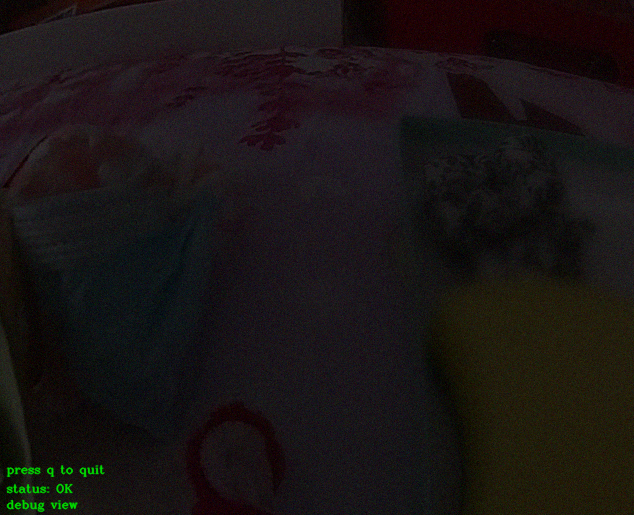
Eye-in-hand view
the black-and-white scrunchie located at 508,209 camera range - 17.5 cm
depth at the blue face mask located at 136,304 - 13.1 cm
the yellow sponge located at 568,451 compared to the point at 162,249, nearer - the yellow sponge located at 568,451
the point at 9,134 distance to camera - 30.5 cm
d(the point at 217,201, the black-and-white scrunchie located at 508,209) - 10.1 cm
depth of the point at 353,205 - 23.2 cm
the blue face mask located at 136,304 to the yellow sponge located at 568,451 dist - 11.3 cm
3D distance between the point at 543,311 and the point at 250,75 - 26.5 cm
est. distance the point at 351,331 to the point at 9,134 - 27.0 cm
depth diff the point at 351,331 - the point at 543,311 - 3.6 cm
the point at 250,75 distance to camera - 34.3 cm
